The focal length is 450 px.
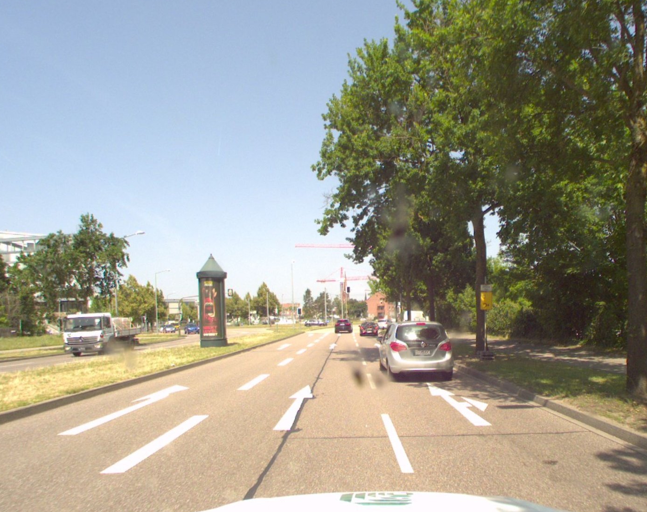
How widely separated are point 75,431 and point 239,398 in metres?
3.11

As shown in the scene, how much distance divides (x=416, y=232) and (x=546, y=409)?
55.8 ft

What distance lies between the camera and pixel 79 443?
5.99 m

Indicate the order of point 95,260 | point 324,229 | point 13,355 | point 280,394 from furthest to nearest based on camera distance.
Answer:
1. point 95,260
2. point 13,355
3. point 324,229
4. point 280,394

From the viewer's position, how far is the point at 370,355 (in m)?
20.6

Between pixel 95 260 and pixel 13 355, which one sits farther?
pixel 95 260

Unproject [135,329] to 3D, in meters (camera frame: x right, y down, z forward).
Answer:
(-13.04, 5.18, 32.98)

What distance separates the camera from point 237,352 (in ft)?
73.2

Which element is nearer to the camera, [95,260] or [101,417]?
[101,417]

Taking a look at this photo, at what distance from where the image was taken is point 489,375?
11.0m

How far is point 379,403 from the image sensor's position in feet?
26.6

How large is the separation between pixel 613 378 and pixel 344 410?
6.52m

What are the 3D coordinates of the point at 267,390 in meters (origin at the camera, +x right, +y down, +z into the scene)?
(-1.27, 3.06, 10.32)

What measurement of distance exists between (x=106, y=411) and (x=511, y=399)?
7.46 metres

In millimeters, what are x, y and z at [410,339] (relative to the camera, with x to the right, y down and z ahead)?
(2159, 2014, 10759)

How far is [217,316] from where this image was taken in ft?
87.4

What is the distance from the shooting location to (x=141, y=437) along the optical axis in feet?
20.4

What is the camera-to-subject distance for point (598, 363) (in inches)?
494

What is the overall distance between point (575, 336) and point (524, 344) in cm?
267

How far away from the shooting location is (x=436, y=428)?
616 centimetres

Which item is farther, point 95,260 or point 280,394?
point 95,260

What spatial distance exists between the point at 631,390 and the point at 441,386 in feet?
13.6

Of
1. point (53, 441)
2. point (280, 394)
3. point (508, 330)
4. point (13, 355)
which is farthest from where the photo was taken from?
point (13, 355)
